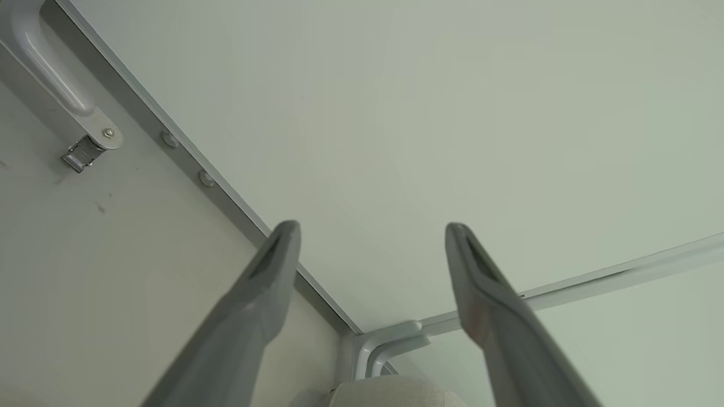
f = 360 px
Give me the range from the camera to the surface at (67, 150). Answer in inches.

20 inches.

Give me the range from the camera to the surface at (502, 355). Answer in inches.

3 inches.

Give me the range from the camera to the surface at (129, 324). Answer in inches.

20 inches.

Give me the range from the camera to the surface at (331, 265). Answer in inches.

32 inches.

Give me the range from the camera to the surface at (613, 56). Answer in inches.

20 inches.

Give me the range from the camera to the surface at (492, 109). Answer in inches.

23 inches.

